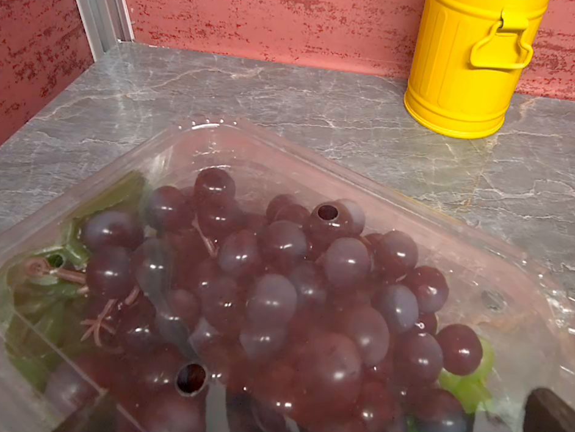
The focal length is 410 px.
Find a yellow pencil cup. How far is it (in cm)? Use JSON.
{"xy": [477, 32], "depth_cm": 29.7}
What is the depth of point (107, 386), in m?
0.13
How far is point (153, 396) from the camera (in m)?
0.13
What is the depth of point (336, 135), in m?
0.34
